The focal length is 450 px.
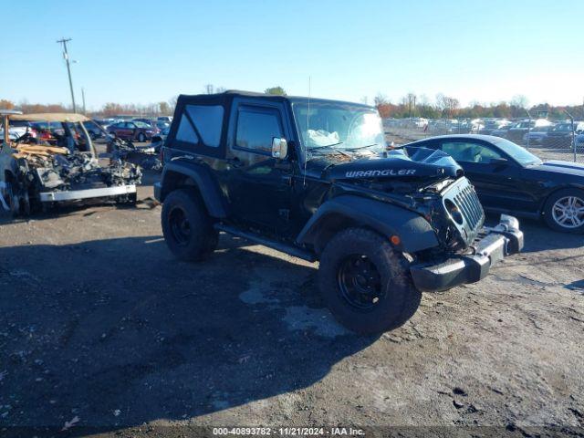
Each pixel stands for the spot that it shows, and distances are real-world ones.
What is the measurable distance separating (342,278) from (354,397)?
3.89 feet

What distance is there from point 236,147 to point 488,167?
5007 millimetres

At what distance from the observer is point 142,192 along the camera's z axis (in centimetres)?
1107

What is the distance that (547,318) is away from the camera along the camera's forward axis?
441 centimetres

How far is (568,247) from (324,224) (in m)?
4.54

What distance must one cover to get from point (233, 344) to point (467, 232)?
228 centimetres

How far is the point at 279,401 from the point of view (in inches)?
123

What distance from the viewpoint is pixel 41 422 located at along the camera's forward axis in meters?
2.87

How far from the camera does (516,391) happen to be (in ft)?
10.7

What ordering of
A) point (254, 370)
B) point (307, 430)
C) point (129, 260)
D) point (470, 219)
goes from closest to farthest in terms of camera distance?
point (307, 430) → point (254, 370) → point (470, 219) → point (129, 260)

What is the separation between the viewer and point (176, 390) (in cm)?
323

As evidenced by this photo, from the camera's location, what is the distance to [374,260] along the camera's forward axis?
12.3 feet

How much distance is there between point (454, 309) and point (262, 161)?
2550 millimetres

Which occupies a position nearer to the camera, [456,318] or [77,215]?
[456,318]

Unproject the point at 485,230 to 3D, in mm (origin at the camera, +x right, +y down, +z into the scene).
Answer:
(1963, 115, 4523)

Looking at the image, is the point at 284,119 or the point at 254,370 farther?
the point at 284,119

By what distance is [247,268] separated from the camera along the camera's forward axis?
227 inches

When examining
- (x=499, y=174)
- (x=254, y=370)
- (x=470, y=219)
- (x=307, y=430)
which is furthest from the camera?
(x=499, y=174)

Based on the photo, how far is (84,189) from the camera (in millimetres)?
8320

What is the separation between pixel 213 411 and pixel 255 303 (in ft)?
5.72

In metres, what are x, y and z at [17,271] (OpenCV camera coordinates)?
(-3.40, 0.65, 5.54)

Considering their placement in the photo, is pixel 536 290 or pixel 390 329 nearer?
pixel 390 329

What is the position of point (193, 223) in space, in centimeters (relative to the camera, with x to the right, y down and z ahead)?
(-126, 5, 574)
